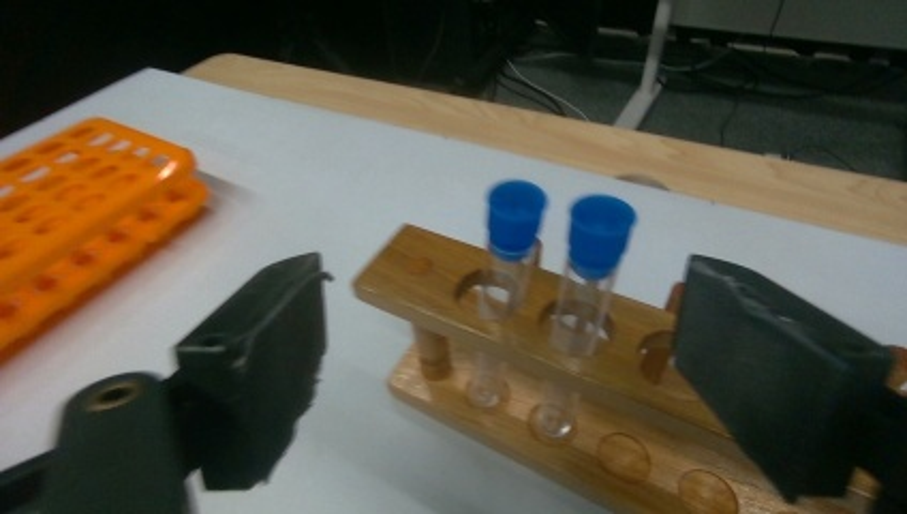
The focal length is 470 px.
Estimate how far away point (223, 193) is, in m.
0.352
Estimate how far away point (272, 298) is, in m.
0.075
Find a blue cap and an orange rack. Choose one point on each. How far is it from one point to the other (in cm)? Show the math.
Blue cap: at (518, 200), depth ≈ 12.5 cm
Orange rack: at (101, 191), depth ≈ 28.3 cm
Difference in the image plane ≈ 23.4 cm
Depth difference = 28.3 − 12.5 = 15.8 cm
Straight-line distance = √(difference in the image plane² + depth difference²) = √(23.4² + 15.8²) = 28.2 cm
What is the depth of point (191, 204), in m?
0.315
